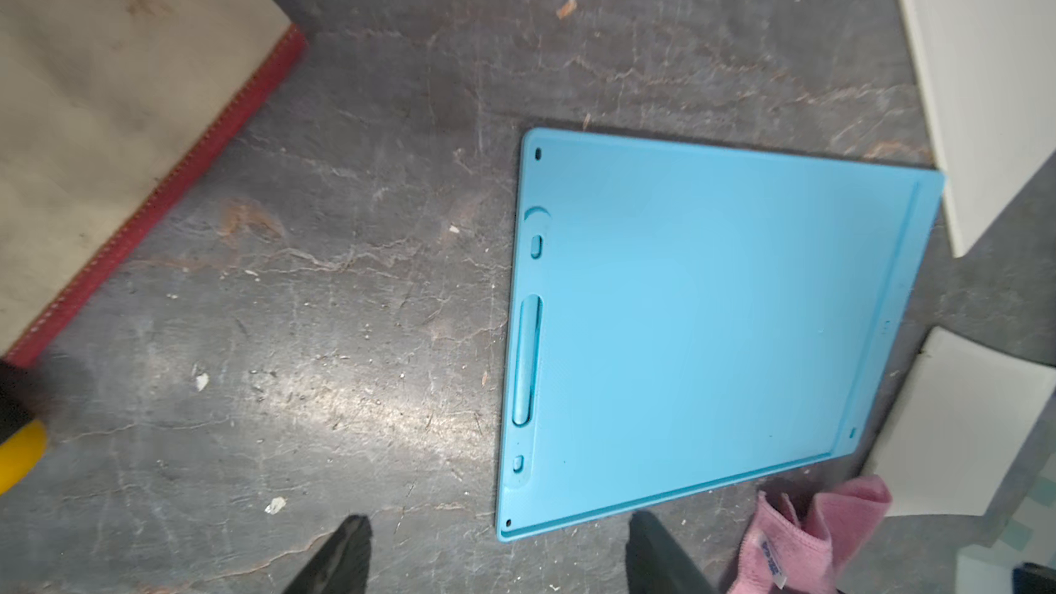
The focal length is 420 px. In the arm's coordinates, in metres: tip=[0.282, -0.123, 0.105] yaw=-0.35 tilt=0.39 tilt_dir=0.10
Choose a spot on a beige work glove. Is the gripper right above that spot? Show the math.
Beige work glove: pixel (52, 100)
Going straight down, the gripper lands at: (415, 364)
Offset right in the picture: about -0.096 m
Offset up in the picture: about 0.093 m
Picture right, in the arm's axes = (cos(yaw), sin(yaw)) = (cos(-0.35), sin(-0.35)) = (0.939, -0.343)
Picture up, in the arm's axes = (-sin(yaw), cos(yaw)) = (0.343, 0.939)
Move = offset right * picture right + offset up * picture up = -0.096 * (0.939, -0.343) + 0.093 * (0.343, 0.939) = (-0.058, 0.120) m
Goal = tip + move = (0.282, -0.123) + (-0.058, 0.120) = (0.224, -0.003) m
Distance to move = sqrt((-0.058)^2 + 0.120^2) = 0.133 m
Lined up (within 0.02 m)? 0.133 >= 0.02, so no
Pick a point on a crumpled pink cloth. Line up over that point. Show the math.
Crumpled pink cloth: pixel (804, 550)
Going straight down, the gripper lands at: (415, 364)
Offset right in the picture: about 0.240 m
Offset up in the picture: about -0.149 m
Picture right, in the arm's axes = (cos(yaw), sin(yaw)) = (cos(-0.35), sin(-0.35)) = (0.939, -0.343)
Picture up, in the arm's axes = (-sin(yaw), cos(yaw)) = (0.343, 0.939)
Move = offset right * picture right + offset up * picture up = 0.240 * (0.939, -0.343) + (-0.149) * (0.343, 0.939) = (0.174, -0.222) m
Goal = tip + move = (0.282, -0.123) + (0.174, -0.222) = (0.456, -0.345) m
Distance to move = sqrt(0.174^2 + (-0.222)^2) = 0.282 m
Lined up to begin with (within 0.02 m)? 0.282 >= 0.02, so no
